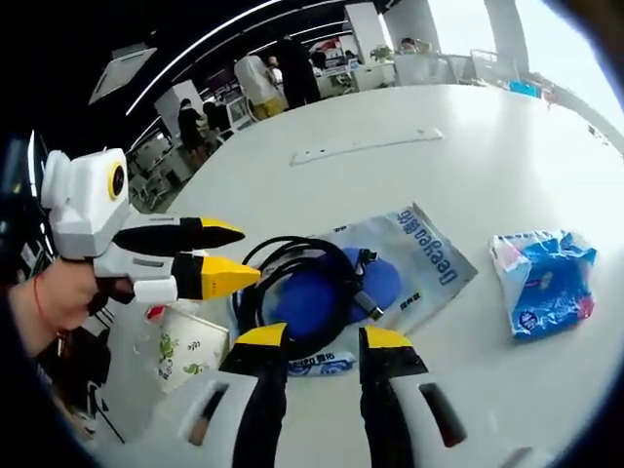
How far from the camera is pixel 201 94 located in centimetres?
350.0

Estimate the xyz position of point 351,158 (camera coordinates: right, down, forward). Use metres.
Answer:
(0.050, -0.132, 0.325)

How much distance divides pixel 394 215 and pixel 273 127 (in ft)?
2.12

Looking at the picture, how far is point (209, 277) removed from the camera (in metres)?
0.12

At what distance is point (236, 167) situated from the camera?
49.0 cm

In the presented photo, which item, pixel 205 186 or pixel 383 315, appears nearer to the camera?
pixel 383 315

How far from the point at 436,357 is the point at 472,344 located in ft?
0.10

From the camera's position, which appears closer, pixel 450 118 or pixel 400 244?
pixel 400 244

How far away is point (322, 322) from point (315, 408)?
0.07 metres

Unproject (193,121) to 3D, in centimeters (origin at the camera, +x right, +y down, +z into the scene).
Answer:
(-198.3, -179.8, 235.2)

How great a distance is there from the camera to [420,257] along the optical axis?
0.529ft

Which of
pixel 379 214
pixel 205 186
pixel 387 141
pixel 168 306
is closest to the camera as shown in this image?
pixel 168 306

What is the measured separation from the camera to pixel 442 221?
19.0 cm

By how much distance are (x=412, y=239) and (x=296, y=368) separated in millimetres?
148

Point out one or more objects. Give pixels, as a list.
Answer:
- cable coil [292, 292]

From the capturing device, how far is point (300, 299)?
0.17 m

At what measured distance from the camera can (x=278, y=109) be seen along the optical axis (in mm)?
2215

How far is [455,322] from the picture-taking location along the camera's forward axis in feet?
0.41
